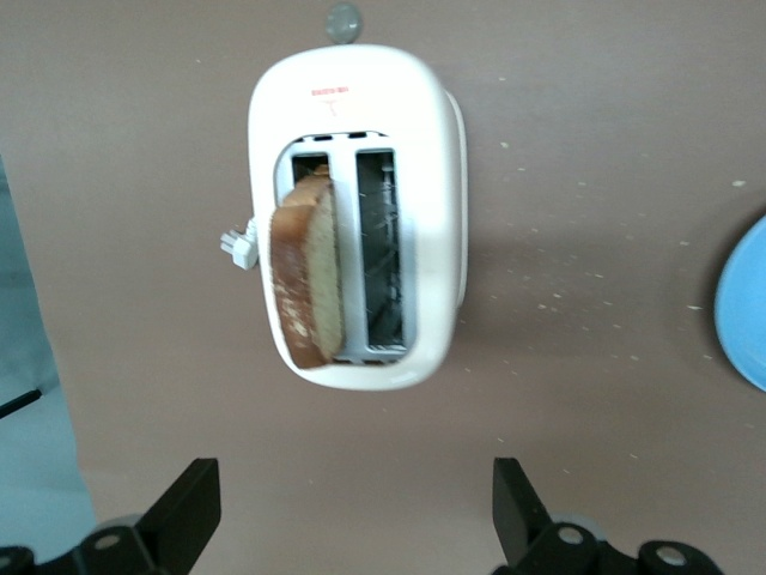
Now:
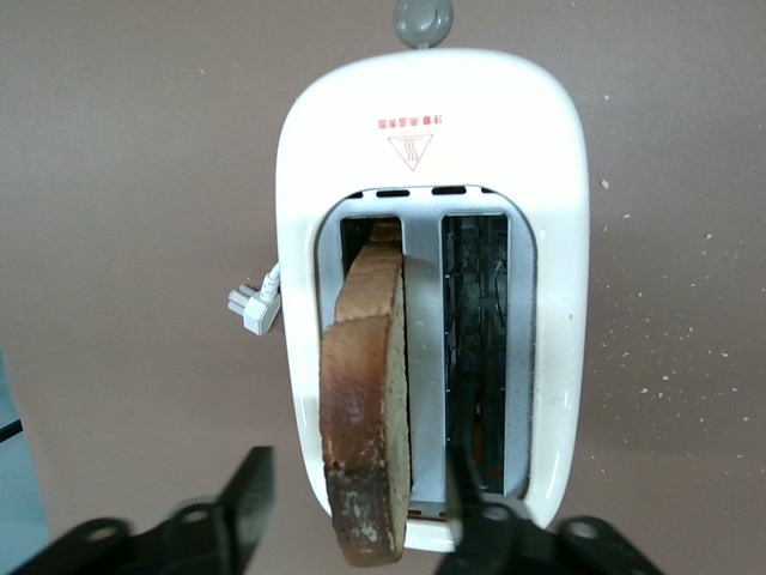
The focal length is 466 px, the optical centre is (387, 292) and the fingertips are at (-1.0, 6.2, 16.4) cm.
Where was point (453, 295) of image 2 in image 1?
[367, 210]
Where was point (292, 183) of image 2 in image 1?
[259, 132]
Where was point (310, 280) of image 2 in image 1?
[272, 197]
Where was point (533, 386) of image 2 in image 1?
[416, 264]
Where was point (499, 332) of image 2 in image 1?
[397, 236]
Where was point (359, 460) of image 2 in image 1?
[291, 279]
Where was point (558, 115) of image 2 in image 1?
[421, 84]
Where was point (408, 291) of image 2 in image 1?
[336, 205]
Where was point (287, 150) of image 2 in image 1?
[255, 111]
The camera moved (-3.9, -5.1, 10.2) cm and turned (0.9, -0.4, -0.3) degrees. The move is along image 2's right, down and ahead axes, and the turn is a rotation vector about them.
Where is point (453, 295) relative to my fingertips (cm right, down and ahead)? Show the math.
In image 1: (367, 210)
Lens distortion: small
Corrected for the turn = (367, 210) rotated by (-0.9, 0.4, 0.3) degrees = (371, 217)
Shift in x = 371 - 453 = -82 px
Pixels from centre = 371 - 387 = -16 px
Depth = (focal length * move right - pixels from centre * move ahead) / shift = (466 * (-3.9) - (-16) * 10.2) / (-82) = (-1817.4 - (-163.2)) / (-82) = -1654.2 / (-82) = 20.2 cm
Right of the camera = (x - centre x) * depth / focal length = (453 - 387) * 20.2 / 466 = 2.9 cm
Down from the camera = (y - centre y) * depth / focal length = (295 - 292) * 20.2 / 466 = 0.1 cm
Offset = (right, down, depth) - fingertips = (2.9, 0.1, 20.2) - (-1.0, 6.2, 16.4) = (3.9, -6.1, 3.8) cm
Is that point where the fingertips would close? no
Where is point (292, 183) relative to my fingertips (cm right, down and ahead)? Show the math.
In image 1: (259, 132)
Lens distortion: small
Corrected for the turn = (259, 132) rotated by (-0.9, 0.4, 0.3) degrees = (264, 140)
Shift in y = 140 - 183 = -43 px
Pixels from centre = 140 - 292 = -152 px
Depth = (focal length * move down - pixels from centre * move ahead) / shift = (466 * (-5.1) - (-152) * 10.2) / (-43) = (-2376.6 - (-1550.4)) / (-43) = -826.2 / (-43) = 19.2 cm
Right of the camera = (x - centre x) * depth / focal length = (292 - 387) * 19.2 / 466 = -3.9 cm
Down from the camera = (y - centre y) * depth / focal length = (183 - 292) * 19.2 / 466 = -4.5 cm
Offset = (right, down, depth) - fingertips = (-3.9, -4.5, 19.2) - (-1.0, 6.2, 16.4) = (-2.9, -10.7, 2.8) cm
Is that point where the fingertips would close? no
